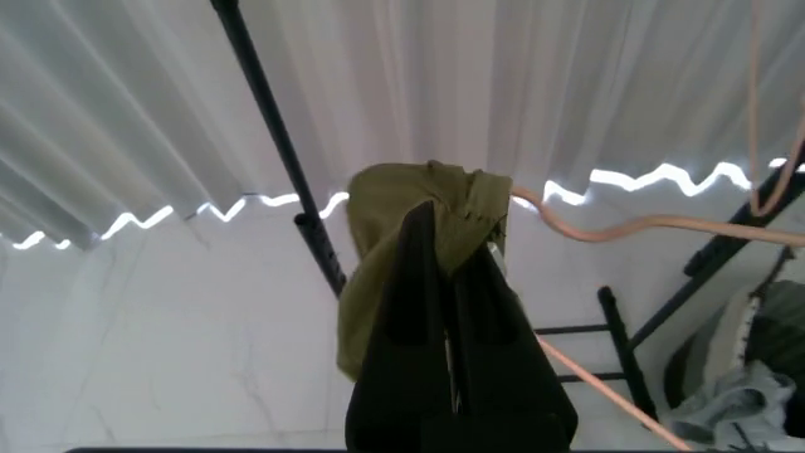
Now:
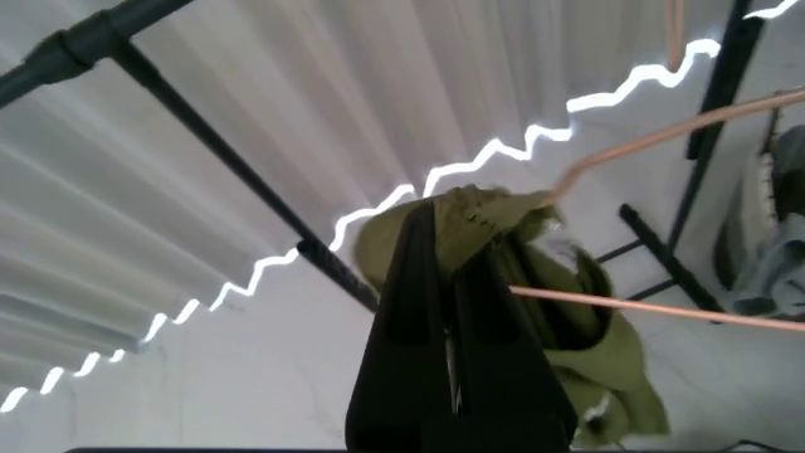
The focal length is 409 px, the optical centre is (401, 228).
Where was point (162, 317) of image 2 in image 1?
[128, 218]
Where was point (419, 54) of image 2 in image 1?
[477, 72]
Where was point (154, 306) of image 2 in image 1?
[124, 202]
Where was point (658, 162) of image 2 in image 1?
[651, 261]
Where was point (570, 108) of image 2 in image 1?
[592, 177]
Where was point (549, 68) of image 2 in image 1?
[589, 134]
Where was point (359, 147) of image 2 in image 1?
[383, 135]
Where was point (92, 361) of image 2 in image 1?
[35, 239]
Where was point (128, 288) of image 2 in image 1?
[105, 179]
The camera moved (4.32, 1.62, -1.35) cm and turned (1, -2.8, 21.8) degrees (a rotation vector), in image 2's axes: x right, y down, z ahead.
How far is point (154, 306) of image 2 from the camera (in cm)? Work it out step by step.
In image 1: (124, 202)
Lens distortion: small
Corrected for the turn = (124, 202) rotated by (-1, 2.8, -21.8) degrees = (163, 308)
Parallax in x = 163 − 154 = 9 px, too small to triangulate
Estimated depth ≈ 159.8 cm
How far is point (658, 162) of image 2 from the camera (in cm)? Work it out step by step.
In image 1: (651, 261)
Lens distortion: small
Corrected for the turn = (651, 261) rotated by (-1, 2.8, -21.8) degrees = (674, 167)
Parallax in x = 674 − 658 = 16 px
Pixels from centre = 674 − 401 = 273 px
Depth = (focal length × move right − pixels from centre × move ahead) ÷ parallax = (409 × 4.32 − 273 × (-1.35)) ÷ 16 = (1766.88 − (-368.55)) ÷ 16 = 2135.43 ÷ 16 = 133.5 cm
